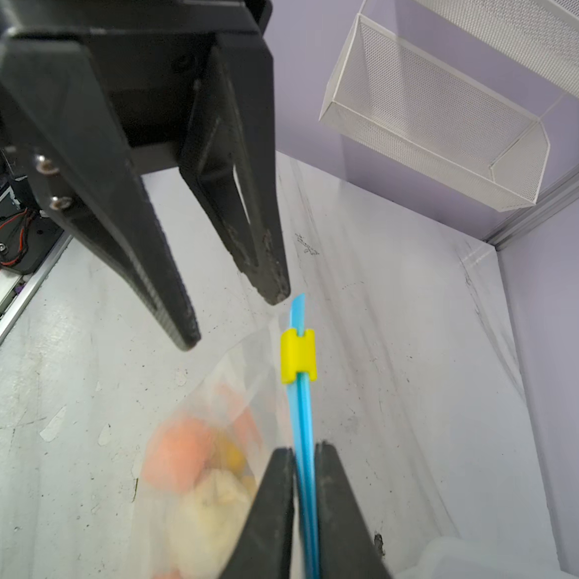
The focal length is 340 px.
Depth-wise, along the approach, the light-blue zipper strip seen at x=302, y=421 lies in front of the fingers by 0.006 m.
